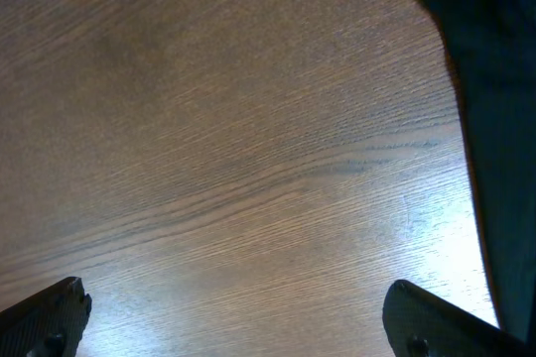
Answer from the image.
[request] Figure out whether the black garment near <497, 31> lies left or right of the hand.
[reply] Pretty sure it's right.
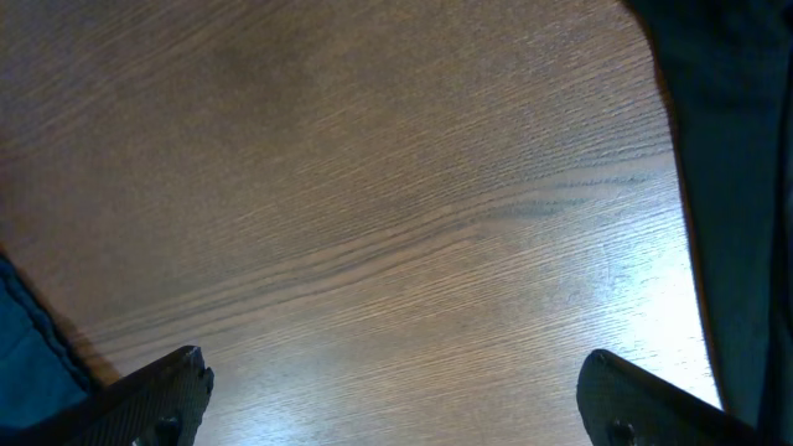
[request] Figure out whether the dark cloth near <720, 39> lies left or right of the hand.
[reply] Pretty sure it's right.
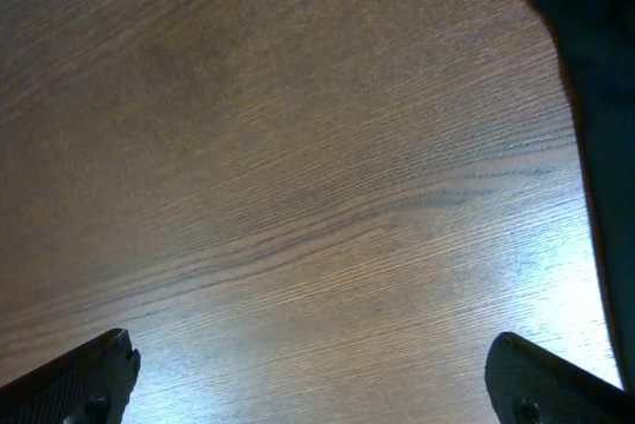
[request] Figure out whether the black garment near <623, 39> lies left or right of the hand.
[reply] Pretty sure it's right.
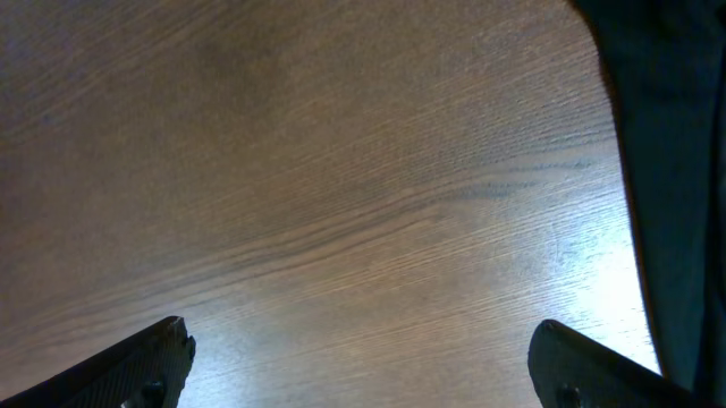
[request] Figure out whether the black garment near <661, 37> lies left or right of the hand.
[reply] Pretty sure it's right.
